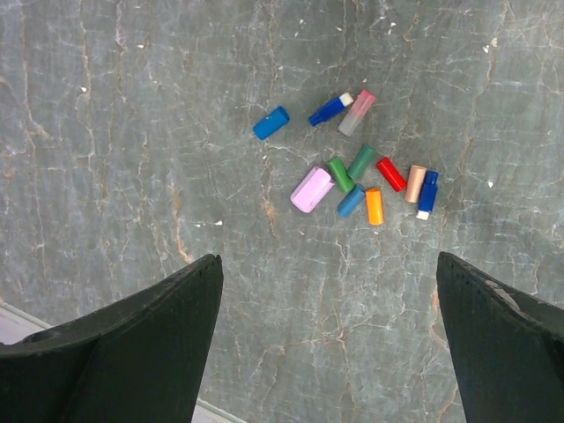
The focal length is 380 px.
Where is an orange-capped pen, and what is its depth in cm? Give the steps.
Position in the image: (372, 193)
Edge pixels: (372, 188), (376, 224)
Size in the image = sqrt((376 - 372)**2 + (224 - 188)**2) = 36 px
True size ~ 3.3 cm
Depth = focal length * true size / size in the image = 380 * 3.3 / 36 = 34.8 cm
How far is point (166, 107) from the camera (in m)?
0.358
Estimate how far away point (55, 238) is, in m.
0.433
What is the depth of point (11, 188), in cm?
42.4
